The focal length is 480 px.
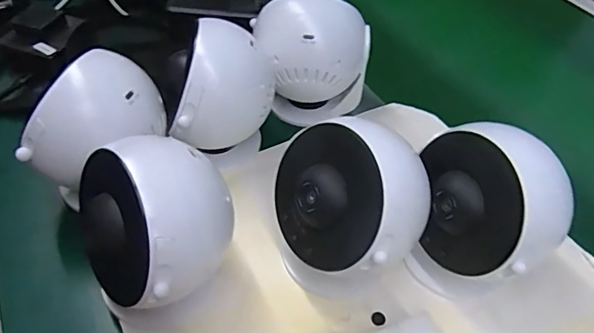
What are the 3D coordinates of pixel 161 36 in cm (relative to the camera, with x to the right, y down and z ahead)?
(-15.3, -14.7, 54.4)

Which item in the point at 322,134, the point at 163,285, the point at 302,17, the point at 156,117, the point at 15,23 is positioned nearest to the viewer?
the point at 163,285

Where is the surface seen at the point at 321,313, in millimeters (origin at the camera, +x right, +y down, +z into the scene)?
(18, 107, 351)

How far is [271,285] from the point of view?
14.45 inches

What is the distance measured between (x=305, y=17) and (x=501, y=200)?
0.727 ft

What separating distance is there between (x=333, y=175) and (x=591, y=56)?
1158mm

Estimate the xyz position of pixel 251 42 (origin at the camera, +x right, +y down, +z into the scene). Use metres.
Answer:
(-0.037, -0.101, 0.391)

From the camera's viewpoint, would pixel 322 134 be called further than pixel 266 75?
No

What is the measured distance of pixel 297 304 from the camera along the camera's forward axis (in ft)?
1.17

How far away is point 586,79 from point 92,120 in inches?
49.60

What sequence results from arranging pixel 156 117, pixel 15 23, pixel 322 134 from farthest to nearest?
1. pixel 15 23
2. pixel 156 117
3. pixel 322 134

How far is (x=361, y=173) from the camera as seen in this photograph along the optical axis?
303 mm

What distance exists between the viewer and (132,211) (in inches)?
11.32

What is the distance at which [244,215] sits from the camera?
412 millimetres

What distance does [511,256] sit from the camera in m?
0.30

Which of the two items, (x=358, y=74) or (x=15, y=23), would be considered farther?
(x=15, y=23)

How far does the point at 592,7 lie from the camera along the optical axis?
748 millimetres

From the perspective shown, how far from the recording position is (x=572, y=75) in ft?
4.06

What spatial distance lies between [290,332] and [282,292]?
0.03 meters

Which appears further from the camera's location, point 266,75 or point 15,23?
point 15,23

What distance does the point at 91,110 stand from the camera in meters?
0.34

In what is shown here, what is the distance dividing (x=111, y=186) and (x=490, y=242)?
24.0cm

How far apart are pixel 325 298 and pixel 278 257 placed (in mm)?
50
